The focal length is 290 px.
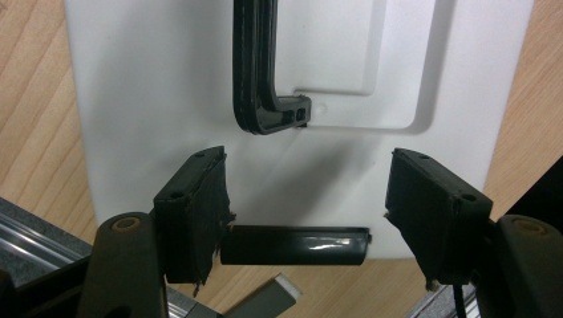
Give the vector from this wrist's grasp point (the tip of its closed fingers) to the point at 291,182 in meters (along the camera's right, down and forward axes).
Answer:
(-0.005, 0.003, 0.013)

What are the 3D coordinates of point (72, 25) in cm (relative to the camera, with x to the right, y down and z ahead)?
(-7.6, -4.9, 10.4)

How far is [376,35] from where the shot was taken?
11.5 centimetres

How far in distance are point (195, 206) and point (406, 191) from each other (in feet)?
0.208

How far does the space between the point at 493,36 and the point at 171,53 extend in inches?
5.04

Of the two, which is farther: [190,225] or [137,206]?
[137,206]

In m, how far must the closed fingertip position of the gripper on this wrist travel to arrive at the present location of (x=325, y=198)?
0.022

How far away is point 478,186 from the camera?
13.3cm

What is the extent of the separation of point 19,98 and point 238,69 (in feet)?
0.418

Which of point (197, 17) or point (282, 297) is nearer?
point (197, 17)

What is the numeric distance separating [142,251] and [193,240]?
0.013 meters

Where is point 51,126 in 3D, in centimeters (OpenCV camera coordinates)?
(-11.1, -1.6, 13.8)

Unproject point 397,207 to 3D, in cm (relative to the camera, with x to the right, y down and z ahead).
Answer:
(3.9, 1.6, 9.6)

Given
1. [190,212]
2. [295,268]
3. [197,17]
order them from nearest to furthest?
[190,212] < [197,17] < [295,268]

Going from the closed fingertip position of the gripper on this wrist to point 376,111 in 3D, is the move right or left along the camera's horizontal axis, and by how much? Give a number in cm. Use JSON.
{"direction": "right", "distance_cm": 3.1}

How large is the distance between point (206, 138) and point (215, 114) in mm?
11

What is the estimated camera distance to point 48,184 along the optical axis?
0.476 feet

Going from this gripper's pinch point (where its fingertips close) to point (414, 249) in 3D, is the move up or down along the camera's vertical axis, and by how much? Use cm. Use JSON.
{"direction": "down", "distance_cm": 2.0}

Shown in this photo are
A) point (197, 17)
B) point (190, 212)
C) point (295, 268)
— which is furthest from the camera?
point (295, 268)

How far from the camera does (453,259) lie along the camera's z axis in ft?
0.239

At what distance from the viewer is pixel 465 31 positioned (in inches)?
4.53

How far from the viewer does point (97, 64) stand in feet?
0.355

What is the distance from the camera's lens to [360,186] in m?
0.129

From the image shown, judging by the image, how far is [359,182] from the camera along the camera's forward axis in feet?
0.422

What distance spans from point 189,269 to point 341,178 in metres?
0.078

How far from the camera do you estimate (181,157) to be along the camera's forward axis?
12.0cm
